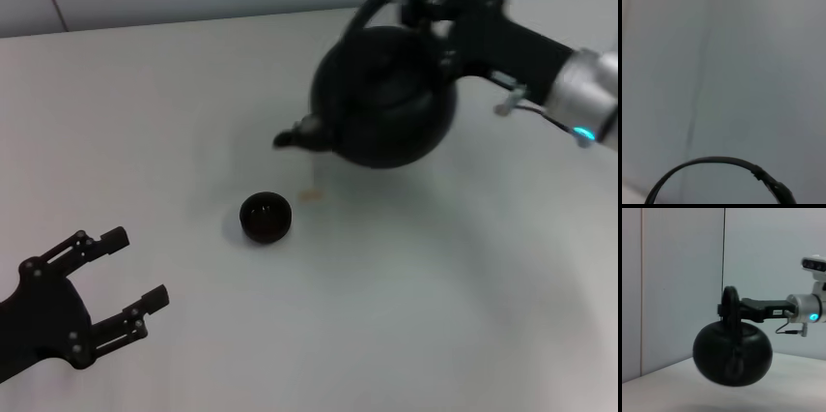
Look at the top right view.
<question>Say the depth of pixel [734, 180]. In millimeters, please. Reply in plain English.</question>
<answer>Relative to the camera, pixel [734, 180] sits at a depth of 506 mm.</answer>
<question>Distance between the handle near [709, 161] and pixel [734, 180] please
In millimeters, please. Reply in plain English.</question>
<answer>From the handle near [709, 161] to pixel [734, 180] it is 75 mm.</answer>
<question>Please tell me the depth of the handle near [709, 161] as seen from the camera. In millimeters, please. Reply in plain English.</question>
<answer>The range from the camera to the handle near [709, 161] is 552 mm.</answer>
<question>Could you estimate how far pixel [743, 12] is from the camera (millimeters)? Reply in plain English.</question>
<answer>The image puts pixel [743, 12] at a depth of 523 mm.</answer>
